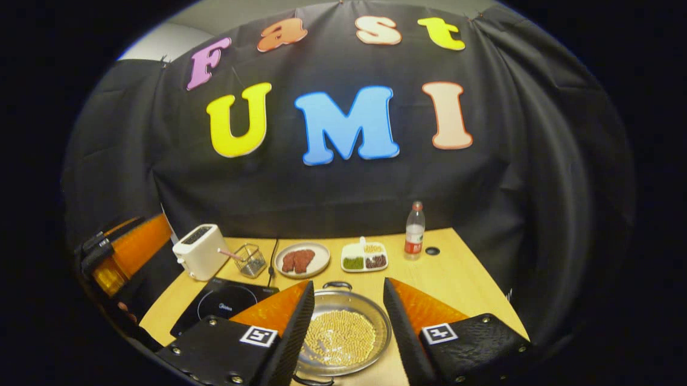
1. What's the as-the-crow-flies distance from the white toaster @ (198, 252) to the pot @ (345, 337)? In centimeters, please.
around 54.4 centimeters
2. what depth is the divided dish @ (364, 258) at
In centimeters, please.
around 62.8 centimeters
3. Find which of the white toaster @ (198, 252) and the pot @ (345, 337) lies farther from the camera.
the white toaster
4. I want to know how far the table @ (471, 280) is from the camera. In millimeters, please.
around 429 millimeters
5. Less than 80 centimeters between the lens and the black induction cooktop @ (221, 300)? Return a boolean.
true
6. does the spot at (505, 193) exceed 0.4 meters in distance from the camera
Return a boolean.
true
